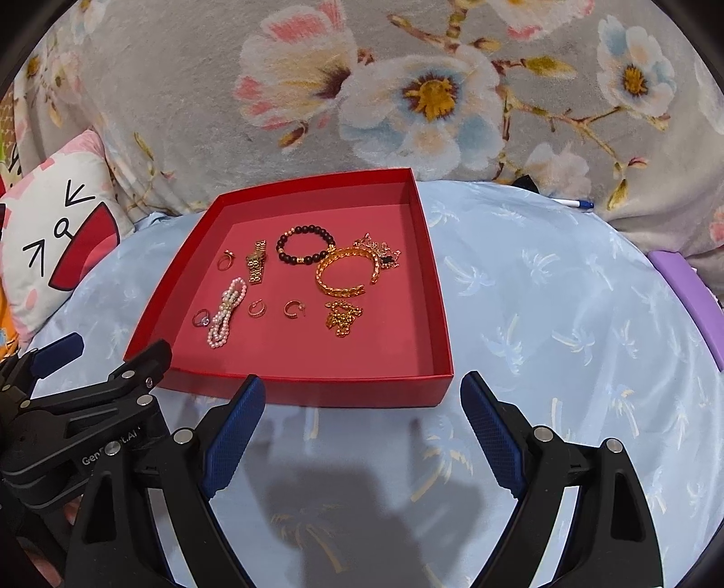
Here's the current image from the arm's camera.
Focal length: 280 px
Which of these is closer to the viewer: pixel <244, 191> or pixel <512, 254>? Pixel <512, 254>
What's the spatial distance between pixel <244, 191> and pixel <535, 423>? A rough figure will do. Roughly 38cm
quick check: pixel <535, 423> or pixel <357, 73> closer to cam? Pixel <535, 423>
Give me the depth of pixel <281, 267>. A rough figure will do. Roughly 27cm
